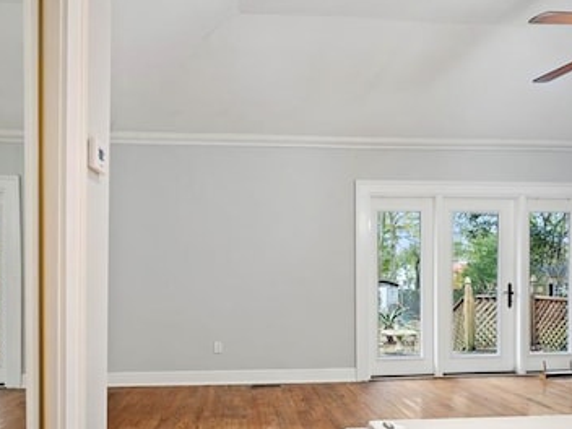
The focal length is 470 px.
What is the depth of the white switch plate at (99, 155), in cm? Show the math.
Edge pixels: (98, 138), (97, 173)
Real size ~ 11.7 cm
Size in pixels = sqrt((98 - 97)**2 + (173 - 138)**2) = 35 px
Distance = focal length * real size / size in pixels = 470 * 11.7 / 35 = 157.1 cm
